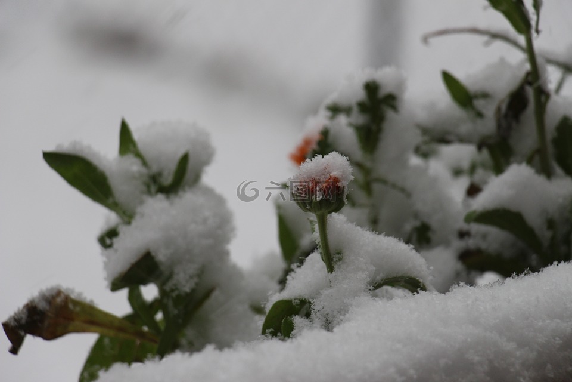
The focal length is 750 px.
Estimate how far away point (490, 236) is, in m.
0.300
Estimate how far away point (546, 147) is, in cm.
30.0
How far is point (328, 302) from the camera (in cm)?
20.9
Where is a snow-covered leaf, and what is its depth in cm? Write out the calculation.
Pixel: (84, 178)
Endpoints: (44, 151), (127, 216)
Span in the image = sqrt((127 - 44)^2 + (216 - 151)^2) = 105 px
True span: about 3.8 cm
Distance from the camera = focal length * true span / span in the image = 750 * 3.8 / 105 = 27.1 cm
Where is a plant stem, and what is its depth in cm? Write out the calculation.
Pixel: (538, 105)
Endpoints: (529, 31), (547, 177)
Span in the image = sqrt((547 - 529)^2 + (177 - 31)^2) = 147 px
True span: about 5.8 cm
Distance from the camera = focal length * true span / span in the image = 750 * 5.8 / 147 = 29.6 cm
